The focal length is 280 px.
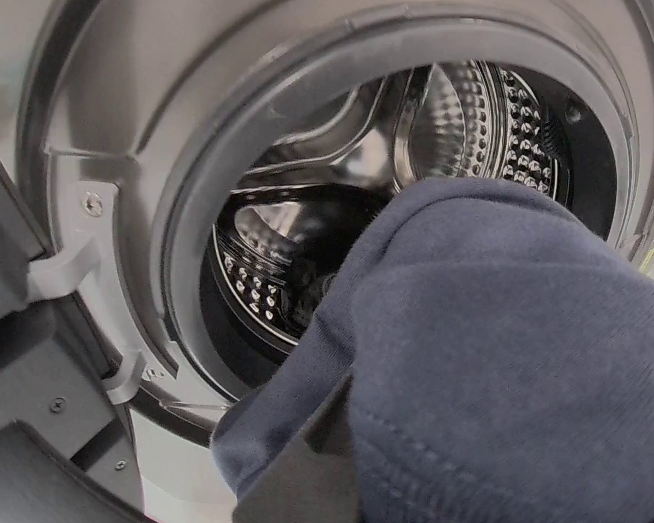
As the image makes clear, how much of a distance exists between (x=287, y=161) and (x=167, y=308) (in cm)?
28.9

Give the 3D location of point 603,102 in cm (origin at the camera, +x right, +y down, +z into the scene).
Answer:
(14.0, -7.7, 8.5)

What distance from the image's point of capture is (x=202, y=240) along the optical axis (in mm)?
115

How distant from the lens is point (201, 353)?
0.160 m

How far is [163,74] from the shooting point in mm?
81

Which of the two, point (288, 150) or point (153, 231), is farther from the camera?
point (288, 150)

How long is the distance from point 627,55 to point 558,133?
7.4 centimetres

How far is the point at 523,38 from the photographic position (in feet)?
0.232

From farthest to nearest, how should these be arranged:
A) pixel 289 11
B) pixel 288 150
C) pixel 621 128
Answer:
pixel 288 150
pixel 621 128
pixel 289 11

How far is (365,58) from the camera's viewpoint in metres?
0.078

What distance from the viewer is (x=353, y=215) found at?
1.410 ft

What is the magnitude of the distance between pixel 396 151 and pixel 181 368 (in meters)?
0.350

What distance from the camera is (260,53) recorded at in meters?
0.079

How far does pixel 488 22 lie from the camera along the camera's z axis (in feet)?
0.226

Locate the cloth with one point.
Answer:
(526,371)

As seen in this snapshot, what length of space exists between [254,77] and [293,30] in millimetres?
21

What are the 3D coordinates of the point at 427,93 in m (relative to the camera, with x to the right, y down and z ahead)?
(0.131, -0.231, 0.331)

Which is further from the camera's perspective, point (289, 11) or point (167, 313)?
point (167, 313)
